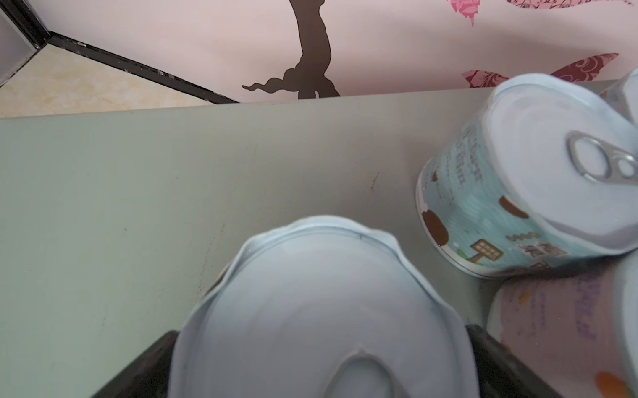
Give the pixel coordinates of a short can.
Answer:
(313, 291)

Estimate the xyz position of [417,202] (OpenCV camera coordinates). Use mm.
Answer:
(56, 1, 160)

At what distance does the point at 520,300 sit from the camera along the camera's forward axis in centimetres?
13.0

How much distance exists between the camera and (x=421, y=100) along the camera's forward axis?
0.618 feet

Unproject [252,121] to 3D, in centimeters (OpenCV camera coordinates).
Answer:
(-3.9, -4.3, 16.3)

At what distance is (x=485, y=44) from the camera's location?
37.9 centimetres

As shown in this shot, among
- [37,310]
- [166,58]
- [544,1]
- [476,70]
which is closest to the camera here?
[37,310]

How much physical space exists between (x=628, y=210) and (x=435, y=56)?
37.8cm

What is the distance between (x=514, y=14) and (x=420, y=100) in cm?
27.8

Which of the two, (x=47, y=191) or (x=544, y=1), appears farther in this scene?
(x=544, y=1)

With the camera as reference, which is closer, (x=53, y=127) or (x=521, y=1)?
(x=53, y=127)

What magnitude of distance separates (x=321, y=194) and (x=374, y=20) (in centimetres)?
35.0

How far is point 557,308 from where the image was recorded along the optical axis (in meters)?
0.109

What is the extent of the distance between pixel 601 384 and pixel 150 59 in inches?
29.01

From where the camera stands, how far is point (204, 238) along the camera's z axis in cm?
13.8

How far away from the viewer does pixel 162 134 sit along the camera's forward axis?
15.2cm

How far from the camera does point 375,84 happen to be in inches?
19.26

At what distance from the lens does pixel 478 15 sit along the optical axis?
0.351 meters
